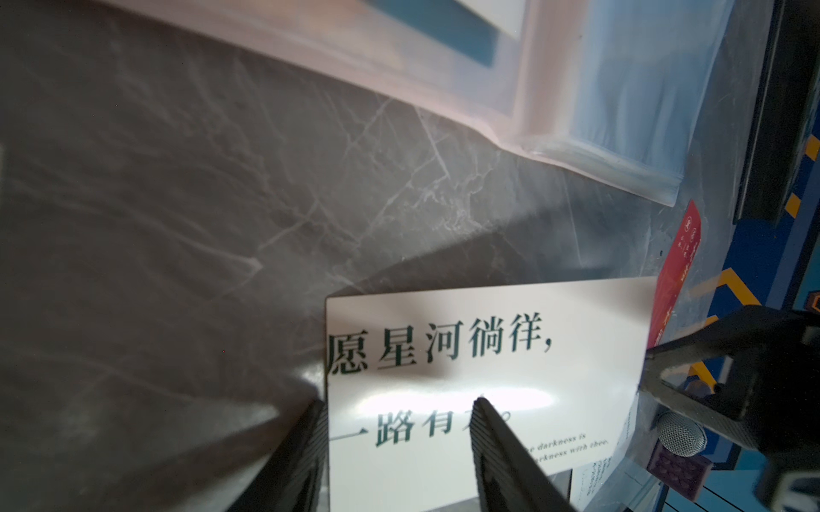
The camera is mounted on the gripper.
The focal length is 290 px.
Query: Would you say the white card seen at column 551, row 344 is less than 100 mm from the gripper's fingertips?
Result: Yes.
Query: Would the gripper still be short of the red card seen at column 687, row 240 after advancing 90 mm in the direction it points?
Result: Yes.
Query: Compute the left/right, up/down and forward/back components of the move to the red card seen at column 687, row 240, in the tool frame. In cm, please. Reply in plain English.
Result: In the gripper frame, the offset from the fingertips to the red card seen at column 687, row 240 is 30.1 cm to the right, 3.8 cm down and 21.0 cm forward.
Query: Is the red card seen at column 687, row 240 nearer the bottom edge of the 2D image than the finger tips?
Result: No.
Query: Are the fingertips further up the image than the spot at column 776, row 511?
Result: Yes.
